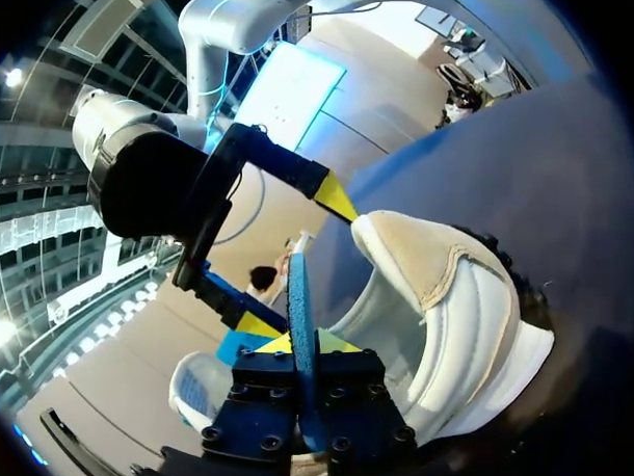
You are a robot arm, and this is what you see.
Checking: how far is the surface at <369, 117> from the surface at <182, 332>? Tell me briefly.
The surface at <369, 117> and the surface at <182, 332> sit about 306 cm from each other.
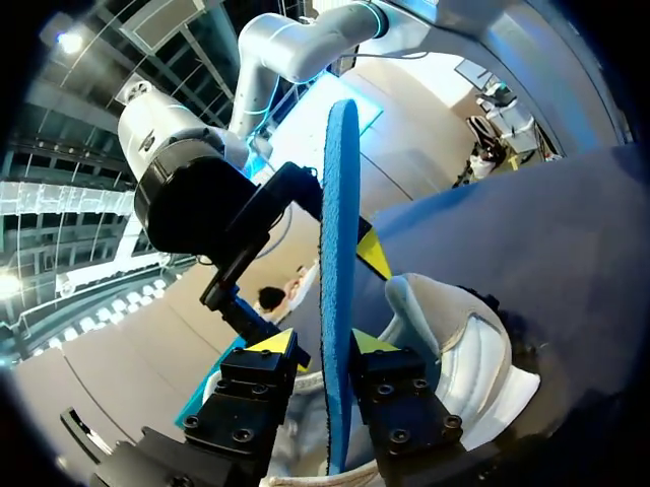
Checking: how far is the surface at <305, 276> from the surface at <479, 151>? Tell me briefly.
The surface at <305, 276> and the surface at <479, 151> sit about 251 cm from each other.
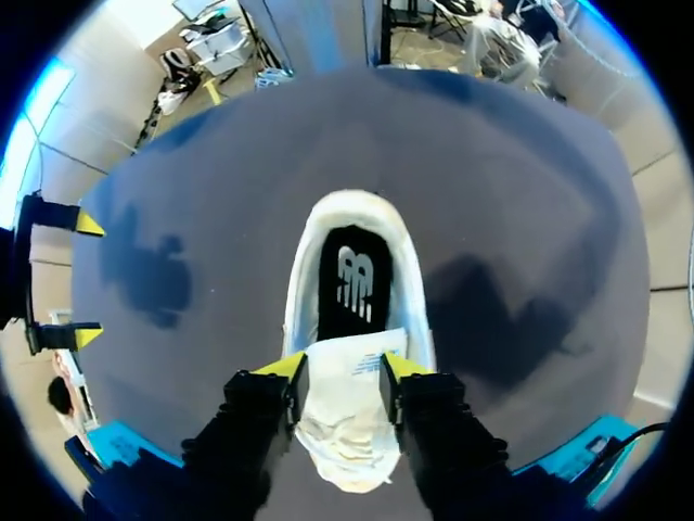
Checking: how far is the surface at <188, 105> from the surface at <411, 91>? Tell me briefly.
The surface at <188, 105> and the surface at <411, 91> sit about 215 cm from each other.
